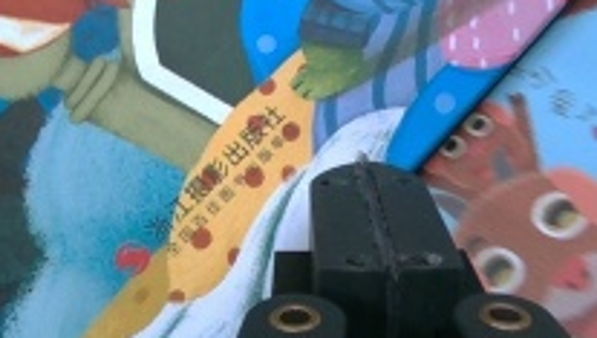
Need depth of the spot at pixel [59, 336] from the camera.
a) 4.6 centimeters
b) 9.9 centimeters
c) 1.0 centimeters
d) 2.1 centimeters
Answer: b
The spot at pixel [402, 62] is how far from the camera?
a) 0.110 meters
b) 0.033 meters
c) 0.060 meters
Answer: a
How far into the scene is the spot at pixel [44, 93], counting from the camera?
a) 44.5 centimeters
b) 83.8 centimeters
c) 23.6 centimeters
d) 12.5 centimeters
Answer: d
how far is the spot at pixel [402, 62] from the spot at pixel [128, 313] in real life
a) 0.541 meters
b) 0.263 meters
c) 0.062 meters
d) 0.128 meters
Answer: c
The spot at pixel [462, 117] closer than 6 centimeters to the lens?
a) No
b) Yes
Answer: a
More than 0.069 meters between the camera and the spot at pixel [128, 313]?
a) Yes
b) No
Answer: a
